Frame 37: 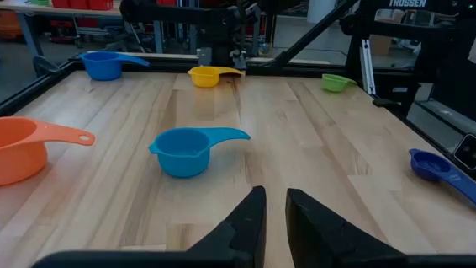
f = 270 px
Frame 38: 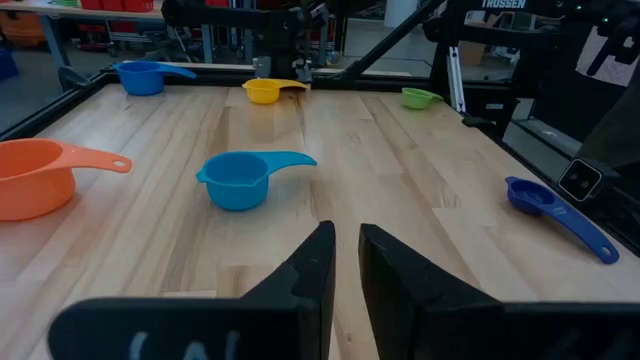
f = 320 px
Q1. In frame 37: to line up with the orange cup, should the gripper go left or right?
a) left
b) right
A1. a

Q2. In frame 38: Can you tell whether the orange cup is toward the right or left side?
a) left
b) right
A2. a

